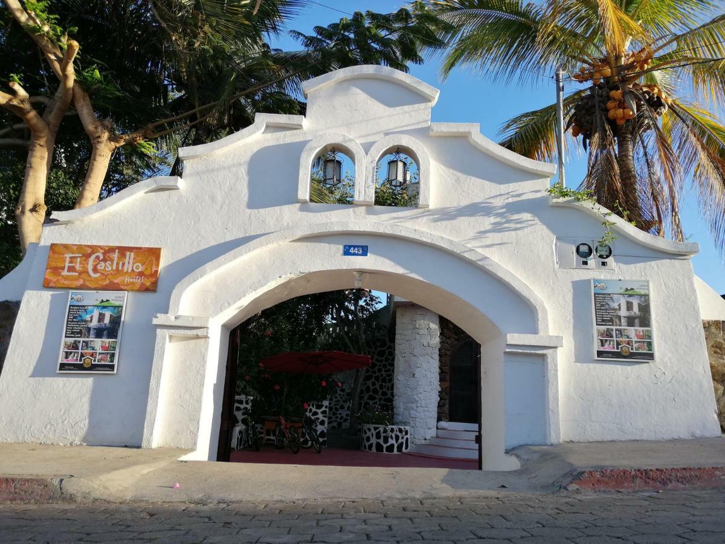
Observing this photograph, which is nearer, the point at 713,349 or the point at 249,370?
the point at 713,349

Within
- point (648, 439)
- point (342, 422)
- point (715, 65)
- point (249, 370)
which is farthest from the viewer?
point (342, 422)

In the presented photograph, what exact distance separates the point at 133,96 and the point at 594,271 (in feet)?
34.5

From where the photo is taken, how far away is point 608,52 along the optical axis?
1070 cm

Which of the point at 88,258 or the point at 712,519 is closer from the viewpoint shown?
the point at 712,519

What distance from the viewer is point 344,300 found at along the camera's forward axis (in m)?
17.0

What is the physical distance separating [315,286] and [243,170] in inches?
77.0

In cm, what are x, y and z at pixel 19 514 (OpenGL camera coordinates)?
(-278, -196, -490)

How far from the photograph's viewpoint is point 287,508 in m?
5.22

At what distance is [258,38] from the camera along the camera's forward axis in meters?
14.0

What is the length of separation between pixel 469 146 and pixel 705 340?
166 inches

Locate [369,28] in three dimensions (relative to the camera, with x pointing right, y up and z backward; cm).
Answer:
(15, 514, -1273)

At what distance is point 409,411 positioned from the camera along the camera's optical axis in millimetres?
14594

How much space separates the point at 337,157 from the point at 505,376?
4.04 metres

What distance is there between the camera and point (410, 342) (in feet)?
48.5

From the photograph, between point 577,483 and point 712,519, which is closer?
point 712,519

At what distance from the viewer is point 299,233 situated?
8086 millimetres

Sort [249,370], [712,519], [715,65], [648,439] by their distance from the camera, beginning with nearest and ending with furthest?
[712,519]
[648,439]
[715,65]
[249,370]

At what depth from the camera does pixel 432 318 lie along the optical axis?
1489 cm

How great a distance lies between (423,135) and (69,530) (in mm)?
6448

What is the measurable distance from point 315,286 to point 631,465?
4767 mm

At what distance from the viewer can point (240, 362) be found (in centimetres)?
1455

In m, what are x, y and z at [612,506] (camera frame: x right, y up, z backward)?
(2.12, -1.98, -5.12)
